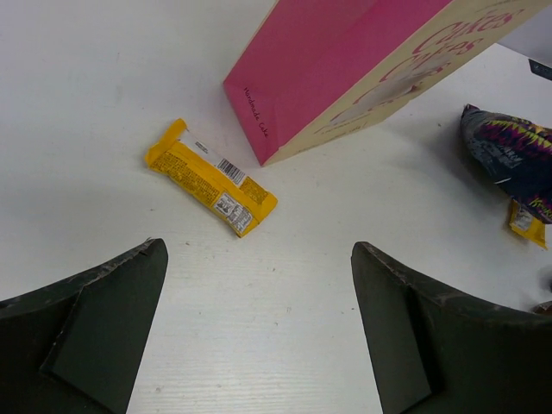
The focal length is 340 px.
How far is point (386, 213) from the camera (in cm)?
44.0
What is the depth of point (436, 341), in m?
0.074
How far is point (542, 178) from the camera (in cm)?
43.4
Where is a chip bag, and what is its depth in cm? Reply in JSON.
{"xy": [509, 155], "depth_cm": 44.7}
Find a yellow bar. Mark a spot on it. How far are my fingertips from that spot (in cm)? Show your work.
Where the fingertips would meet: at (257, 248), depth ≈ 14.9 cm
Yellow bar: at (211, 177), depth ≈ 33.9 cm
Ahead = object depth - fingertip depth = 33.9 - 14.9 = 19.0 cm
Right of the fingertips ≈ -5.2 cm
Down from the fingertips ≈ -5.0 cm
Distance = sqrt(ahead^2 + right^2 + down^2) = sqrt(19.0^2 + (-5.2)^2 + (-5.0)^2) = 20.3 cm
